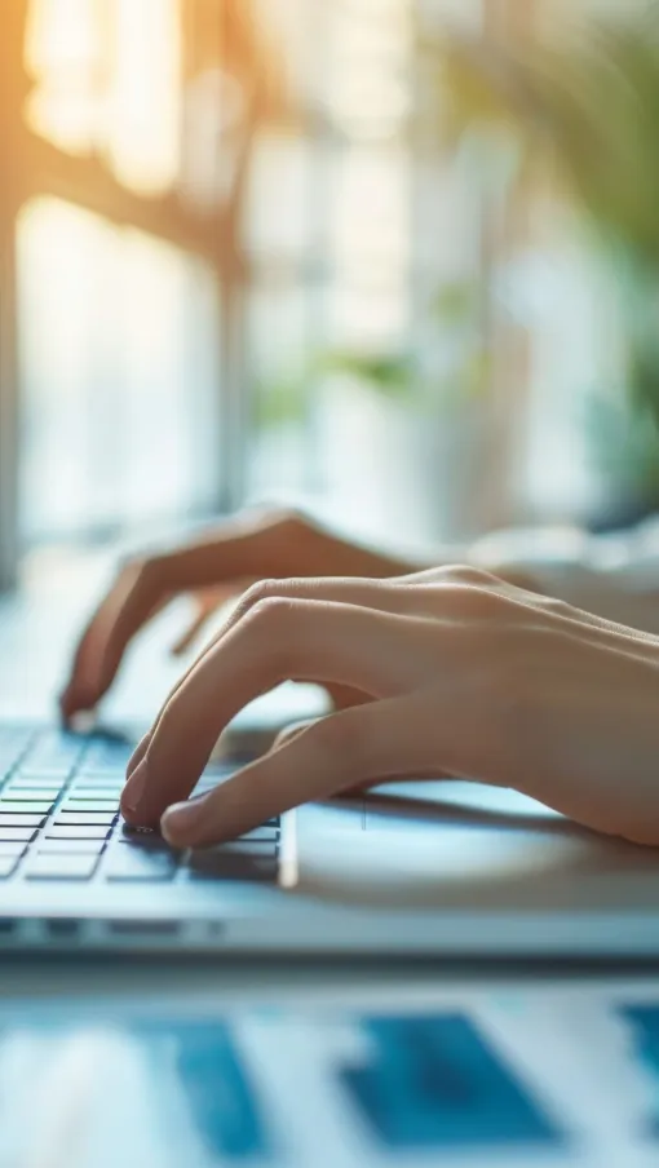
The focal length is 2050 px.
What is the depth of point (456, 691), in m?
0.600
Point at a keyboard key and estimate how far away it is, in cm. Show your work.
Position in the image: (234, 862)
Opposite edges: (188, 863), (277, 861)
Span in pixels = sqrt((277 - 188)^2 + (863 - 861)^2) = 89 px
Actual span: about 2.5 cm
Depth = focal length * actual span / span in pixels = 2050 * 2.5 / 89 = 57.6 cm
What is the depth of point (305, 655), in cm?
61.1
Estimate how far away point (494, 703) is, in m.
0.600
